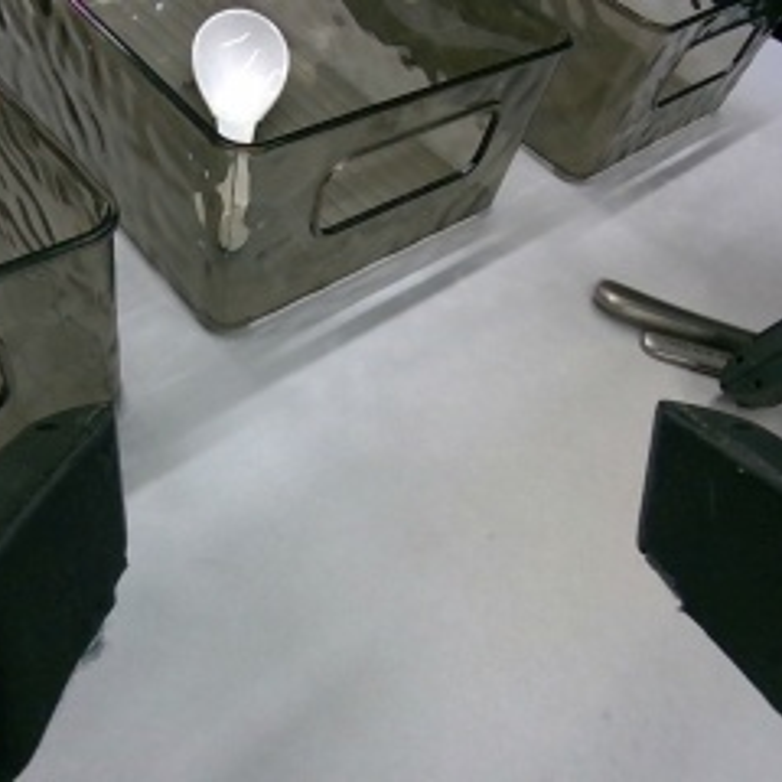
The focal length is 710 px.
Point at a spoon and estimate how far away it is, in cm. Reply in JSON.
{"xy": [239, 53], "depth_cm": 31.1}
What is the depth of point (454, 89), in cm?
22.0
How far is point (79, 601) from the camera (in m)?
0.08
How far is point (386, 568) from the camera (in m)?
0.20
